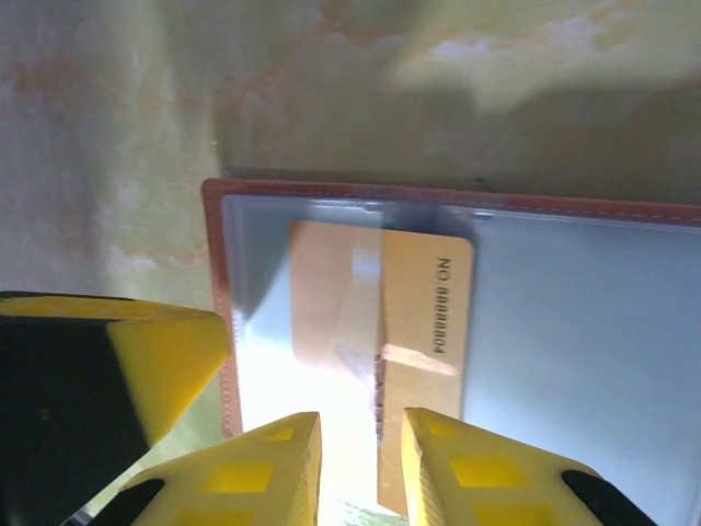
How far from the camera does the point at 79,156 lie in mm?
192

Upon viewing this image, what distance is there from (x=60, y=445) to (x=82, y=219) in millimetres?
134

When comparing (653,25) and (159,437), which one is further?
(159,437)

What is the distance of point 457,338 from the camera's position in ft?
0.375

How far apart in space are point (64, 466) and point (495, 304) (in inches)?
4.47

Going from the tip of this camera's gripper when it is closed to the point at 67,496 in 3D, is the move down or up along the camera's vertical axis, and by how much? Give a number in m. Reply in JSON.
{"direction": "down", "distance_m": 0.021}

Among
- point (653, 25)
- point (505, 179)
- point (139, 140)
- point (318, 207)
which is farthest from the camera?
point (139, 140)

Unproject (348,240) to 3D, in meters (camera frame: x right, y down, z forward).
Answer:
(-0.001, -0.007, 0.124)

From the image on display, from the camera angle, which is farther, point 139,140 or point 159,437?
point 139,140

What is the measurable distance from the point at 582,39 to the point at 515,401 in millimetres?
85

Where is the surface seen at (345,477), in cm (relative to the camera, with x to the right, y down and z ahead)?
(-0.3, 7.5, 15.0)

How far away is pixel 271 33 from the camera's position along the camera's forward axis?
0.125 m

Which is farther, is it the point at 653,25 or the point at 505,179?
the point at 505,179

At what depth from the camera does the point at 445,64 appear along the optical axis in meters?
0.102

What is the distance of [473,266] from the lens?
10.8 centimetres

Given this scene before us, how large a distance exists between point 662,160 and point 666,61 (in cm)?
1.9

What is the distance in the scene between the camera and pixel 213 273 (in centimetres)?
16.3

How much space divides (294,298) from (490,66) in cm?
8.8

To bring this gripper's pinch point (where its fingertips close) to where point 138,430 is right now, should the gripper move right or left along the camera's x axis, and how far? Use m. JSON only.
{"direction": "left", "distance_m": 0.058}

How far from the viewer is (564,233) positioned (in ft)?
0.312

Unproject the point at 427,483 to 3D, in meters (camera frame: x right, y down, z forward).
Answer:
(0.011, 0.033, 0.064)

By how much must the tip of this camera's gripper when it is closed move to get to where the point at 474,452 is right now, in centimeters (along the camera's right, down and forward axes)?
(1.8, -0.5, -2.2)

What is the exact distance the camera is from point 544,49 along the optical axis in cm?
9.1

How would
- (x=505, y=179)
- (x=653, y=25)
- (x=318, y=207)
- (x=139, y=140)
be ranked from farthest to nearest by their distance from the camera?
(x=139, y=140) > (x=318, y=207) > (x=505, y=179) > (x=653, y=25)

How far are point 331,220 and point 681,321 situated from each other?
0.088 m

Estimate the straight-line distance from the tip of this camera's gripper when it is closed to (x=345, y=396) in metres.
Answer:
0.047

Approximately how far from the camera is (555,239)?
9.6cm
